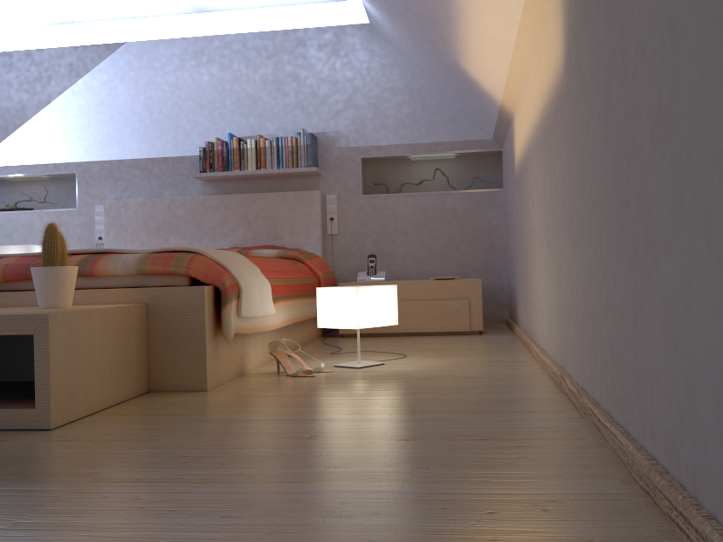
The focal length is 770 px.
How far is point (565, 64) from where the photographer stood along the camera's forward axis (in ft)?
7.34

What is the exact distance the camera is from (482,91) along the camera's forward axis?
4.45 metres

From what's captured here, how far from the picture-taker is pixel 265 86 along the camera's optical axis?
18.7 feet

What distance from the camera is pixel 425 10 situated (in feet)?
12.9

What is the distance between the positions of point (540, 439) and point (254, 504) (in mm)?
721

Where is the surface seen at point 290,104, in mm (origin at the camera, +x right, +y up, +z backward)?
(-525, 1231, -5685)

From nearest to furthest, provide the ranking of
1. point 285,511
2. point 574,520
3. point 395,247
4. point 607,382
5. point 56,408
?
point 574,520 → point 285,511 → point 607,382 → point 56,408 → point 395,247

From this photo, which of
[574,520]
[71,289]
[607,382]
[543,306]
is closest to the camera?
[574,520]

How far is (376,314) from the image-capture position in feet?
10.4

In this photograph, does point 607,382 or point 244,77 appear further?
point 244,77

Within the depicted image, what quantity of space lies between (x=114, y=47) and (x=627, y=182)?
17.2 ft

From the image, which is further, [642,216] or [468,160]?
[468,160]

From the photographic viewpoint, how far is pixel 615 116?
5.14 ft

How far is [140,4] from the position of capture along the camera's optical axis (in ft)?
18.2

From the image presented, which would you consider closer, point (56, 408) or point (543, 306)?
point (56, 408)

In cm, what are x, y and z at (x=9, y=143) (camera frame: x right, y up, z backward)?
(-274, 99, -597)

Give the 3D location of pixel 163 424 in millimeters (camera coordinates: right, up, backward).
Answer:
(-526, -408, -2059)

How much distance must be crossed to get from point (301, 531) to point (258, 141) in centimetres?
460

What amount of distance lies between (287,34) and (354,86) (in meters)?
0.64

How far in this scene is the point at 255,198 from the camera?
5614mm

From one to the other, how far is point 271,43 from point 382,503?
16.1 feet

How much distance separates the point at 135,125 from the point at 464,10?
10.8 ft

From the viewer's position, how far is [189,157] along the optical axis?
5.78m
